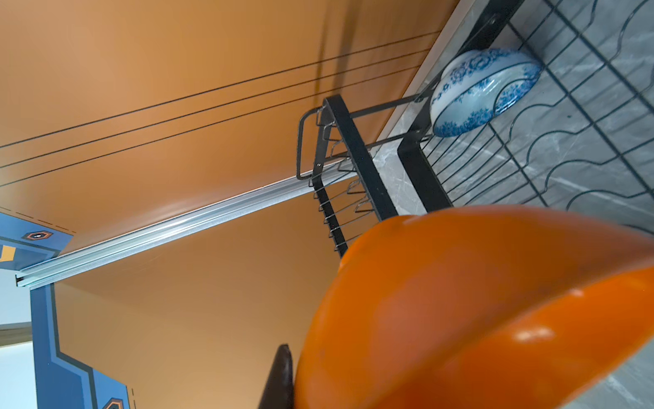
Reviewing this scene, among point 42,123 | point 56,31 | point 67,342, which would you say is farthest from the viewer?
point 67,342

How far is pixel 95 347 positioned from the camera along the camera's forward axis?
617mm

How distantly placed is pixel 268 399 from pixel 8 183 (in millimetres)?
543

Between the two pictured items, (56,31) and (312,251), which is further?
(312,251)

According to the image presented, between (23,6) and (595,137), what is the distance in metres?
0.532

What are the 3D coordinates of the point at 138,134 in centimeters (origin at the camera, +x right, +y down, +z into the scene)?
(-28.4, -9.8, 39.3)

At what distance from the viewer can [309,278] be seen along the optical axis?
29.59 inches

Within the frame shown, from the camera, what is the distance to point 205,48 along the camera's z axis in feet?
1.048

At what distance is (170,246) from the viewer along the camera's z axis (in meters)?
0.710

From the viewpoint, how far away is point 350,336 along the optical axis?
0.208 feet

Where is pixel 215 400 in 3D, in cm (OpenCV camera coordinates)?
(-26.3, 42.7, 63.5)

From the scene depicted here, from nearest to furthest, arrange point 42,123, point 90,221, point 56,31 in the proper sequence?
point 56,31 < point 42,123 < point 90,221

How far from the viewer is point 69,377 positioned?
592mm

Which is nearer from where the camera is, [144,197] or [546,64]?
[546,64]

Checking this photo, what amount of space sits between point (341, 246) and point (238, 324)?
16.11 inches

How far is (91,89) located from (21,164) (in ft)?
0.561

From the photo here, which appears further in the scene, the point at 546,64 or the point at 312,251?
the point at 312,251

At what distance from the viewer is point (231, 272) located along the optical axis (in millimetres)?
720

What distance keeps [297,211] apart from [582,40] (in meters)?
0.634

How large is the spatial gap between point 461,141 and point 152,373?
2.602 feet

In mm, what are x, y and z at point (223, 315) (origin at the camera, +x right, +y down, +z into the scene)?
(-265, 263, 687)

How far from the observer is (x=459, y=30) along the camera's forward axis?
1.396ft

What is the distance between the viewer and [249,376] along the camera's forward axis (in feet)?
2.170
